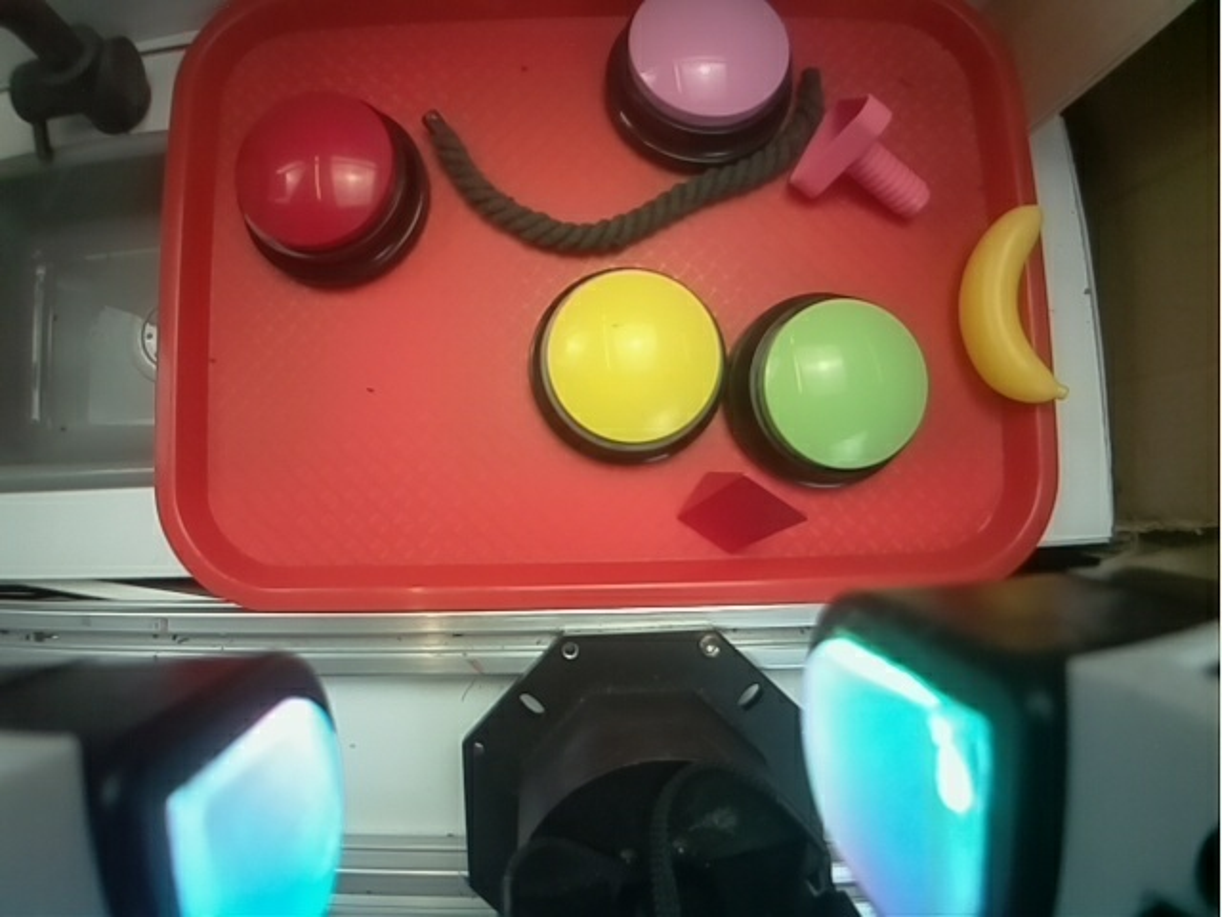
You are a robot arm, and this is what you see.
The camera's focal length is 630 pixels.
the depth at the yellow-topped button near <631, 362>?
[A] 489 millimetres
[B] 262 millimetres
B
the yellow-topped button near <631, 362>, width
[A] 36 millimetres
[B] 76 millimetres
B
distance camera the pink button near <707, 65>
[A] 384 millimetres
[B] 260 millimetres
B
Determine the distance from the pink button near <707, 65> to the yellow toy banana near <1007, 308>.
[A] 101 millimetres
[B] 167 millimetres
B
